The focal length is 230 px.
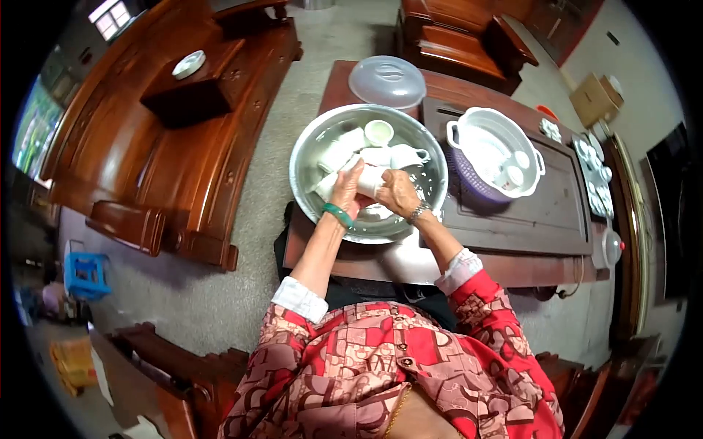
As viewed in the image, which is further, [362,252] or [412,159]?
[362,252]

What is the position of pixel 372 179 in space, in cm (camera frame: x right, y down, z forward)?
(3.6, -7.0, 39.4)

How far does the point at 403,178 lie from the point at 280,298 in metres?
0.283

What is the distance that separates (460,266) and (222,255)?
0.975m

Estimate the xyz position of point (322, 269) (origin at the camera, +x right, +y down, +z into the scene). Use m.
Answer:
(-0.049, 0.083, 0.363)

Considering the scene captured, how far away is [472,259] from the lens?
31.5 centimetres

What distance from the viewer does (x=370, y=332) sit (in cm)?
26.2

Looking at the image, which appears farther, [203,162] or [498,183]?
[203,162]

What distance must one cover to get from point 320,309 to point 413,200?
235 millimetres

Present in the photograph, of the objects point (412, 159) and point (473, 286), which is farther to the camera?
point (412, 159)

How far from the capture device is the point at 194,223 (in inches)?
28.93

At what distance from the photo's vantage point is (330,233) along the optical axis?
14.82 inches

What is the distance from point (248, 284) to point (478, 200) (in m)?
1.040

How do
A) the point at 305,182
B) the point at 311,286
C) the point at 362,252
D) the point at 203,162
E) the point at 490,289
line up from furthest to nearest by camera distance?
the point at 203,162
the point at 362,252
the point at 305,182
the point at 311,286
the point at 490,289

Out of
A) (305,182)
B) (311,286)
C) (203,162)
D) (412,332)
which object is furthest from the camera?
(203,162)

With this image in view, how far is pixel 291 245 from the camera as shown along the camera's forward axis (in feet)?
1.728

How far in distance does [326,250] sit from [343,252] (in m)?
0.313

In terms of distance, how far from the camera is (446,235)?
341 mm

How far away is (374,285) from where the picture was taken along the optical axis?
1041 millimetres

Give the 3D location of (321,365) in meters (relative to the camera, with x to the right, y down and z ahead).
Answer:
(-0.032, 0.152, 0.197)

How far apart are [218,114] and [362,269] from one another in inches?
38.96

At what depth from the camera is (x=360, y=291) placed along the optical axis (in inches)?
41.22

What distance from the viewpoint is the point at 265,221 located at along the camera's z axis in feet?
3.513
